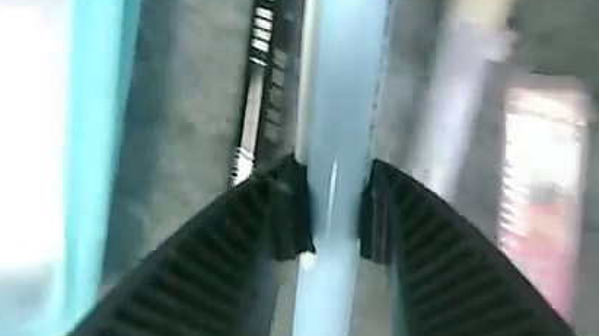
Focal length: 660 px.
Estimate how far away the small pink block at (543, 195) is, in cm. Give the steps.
True size ≈ 1.9 cm
Endpoints: (500, 193), (582, 198)
Size in pixels = sqrt((582 - 500)^2 + (198 - 193)^2) = 82 px
Depth = focal length * true size / size in pixels = 660 * 1.9 / 82 = 15.3 cm
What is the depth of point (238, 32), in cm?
16.0
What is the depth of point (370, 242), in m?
0.127
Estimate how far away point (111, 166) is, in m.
0.152
